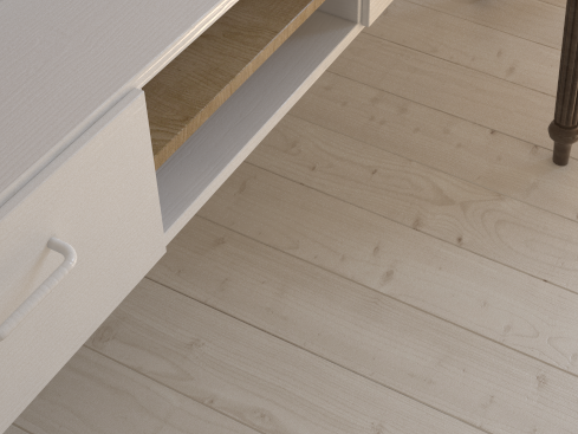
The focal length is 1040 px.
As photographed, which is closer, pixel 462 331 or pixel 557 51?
pixel 462 331

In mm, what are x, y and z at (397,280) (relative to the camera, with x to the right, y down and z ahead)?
(131, 76, 1265)

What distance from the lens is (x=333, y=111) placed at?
4.85 feet

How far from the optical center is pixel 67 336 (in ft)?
2.91

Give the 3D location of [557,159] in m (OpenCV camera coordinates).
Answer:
(0.36, -0.08, 1.39)

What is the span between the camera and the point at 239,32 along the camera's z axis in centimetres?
104

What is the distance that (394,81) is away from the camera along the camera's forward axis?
5.00ft

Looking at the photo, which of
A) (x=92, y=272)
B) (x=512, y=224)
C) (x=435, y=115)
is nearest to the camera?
(x=92, y=272)

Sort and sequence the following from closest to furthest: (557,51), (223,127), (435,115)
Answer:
(223,127), (435,115), (557,51)

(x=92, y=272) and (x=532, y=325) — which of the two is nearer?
(x=92, y=272)

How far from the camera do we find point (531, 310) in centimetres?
123

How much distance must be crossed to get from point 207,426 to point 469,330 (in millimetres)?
312

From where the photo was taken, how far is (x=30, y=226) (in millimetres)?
780

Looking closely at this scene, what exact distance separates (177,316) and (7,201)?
50cm

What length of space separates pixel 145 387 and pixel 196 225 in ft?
0.78

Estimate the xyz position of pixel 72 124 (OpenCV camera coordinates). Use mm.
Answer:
(-162, -70, 802)

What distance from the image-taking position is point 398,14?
64.5 inches

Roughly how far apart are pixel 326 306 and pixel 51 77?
20.1 inches

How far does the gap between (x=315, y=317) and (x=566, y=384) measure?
11.6 inches

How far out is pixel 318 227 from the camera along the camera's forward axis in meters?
1.33

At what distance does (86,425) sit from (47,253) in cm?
38

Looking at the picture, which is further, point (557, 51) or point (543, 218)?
point (557, 51)

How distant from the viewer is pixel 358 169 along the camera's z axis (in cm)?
140
